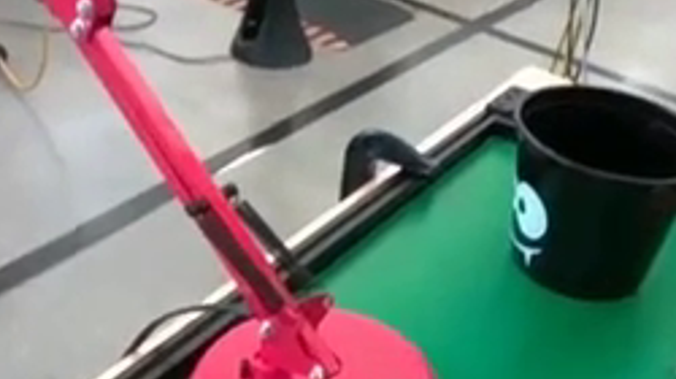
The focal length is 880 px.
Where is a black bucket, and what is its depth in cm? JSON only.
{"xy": [601, 188], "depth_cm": 59.0}
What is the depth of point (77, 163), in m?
2.204
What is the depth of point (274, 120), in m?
2.513
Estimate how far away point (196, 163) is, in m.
0.458
